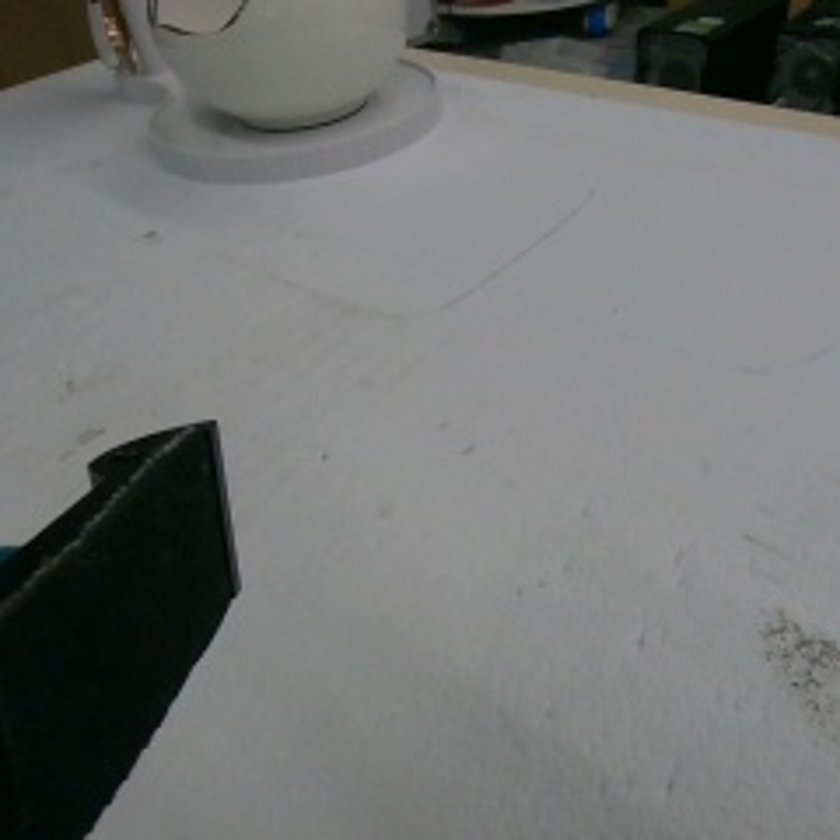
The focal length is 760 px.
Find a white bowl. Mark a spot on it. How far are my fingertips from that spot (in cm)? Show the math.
Where the fingertips would meet: at (570, 463), depth: about 11.2 cm
White bowl: at (285, 61), depth: about 36.4 cm
Ahead = object depth - fingertip depth = 36.4 - 11.2 = 25.2 cm
Right of the fingertips: about -11.7 cm
Down from the fingertips: about -17.8 cm
Distance = sqrt(ahead^2 + right^2 + down^2) = sqrt(25.2^2 + (-11.7)^2 + (-17.8)^2) = 33.0 cm
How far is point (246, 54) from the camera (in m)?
0.359
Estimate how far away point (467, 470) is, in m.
0.225
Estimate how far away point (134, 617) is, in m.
0.073
